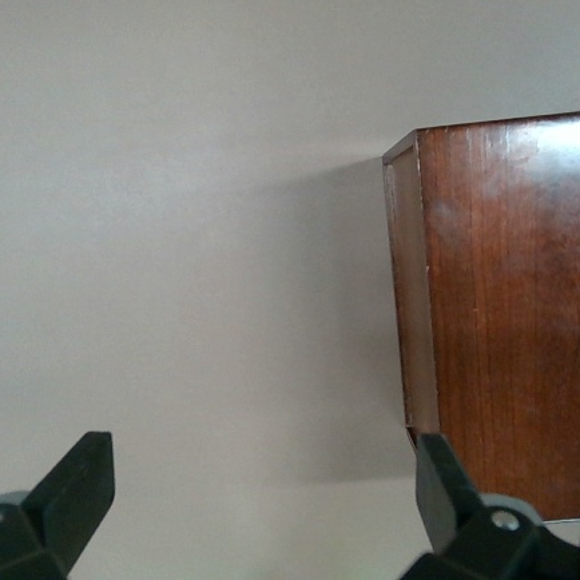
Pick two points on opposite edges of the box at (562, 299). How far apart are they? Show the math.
Physical span ≈ 33.7 cm
Edges: (550, 117), (577, 517)
Span in pixels = √((577 − 550)² + (517 − 117)²) = 401 px
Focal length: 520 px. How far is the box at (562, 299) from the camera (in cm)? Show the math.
Distance from the camera = focal length × physical span / span in pixels = 520 × 33.7 / 401 = 43.7 cm
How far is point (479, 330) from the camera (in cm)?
42.7
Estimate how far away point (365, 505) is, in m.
0.665
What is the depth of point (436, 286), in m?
0.424
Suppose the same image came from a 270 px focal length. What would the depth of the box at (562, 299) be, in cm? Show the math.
Distance from the camera = focal length × physical span / span in pixels = 270 × 33.7 / 401 = 22.7 cm
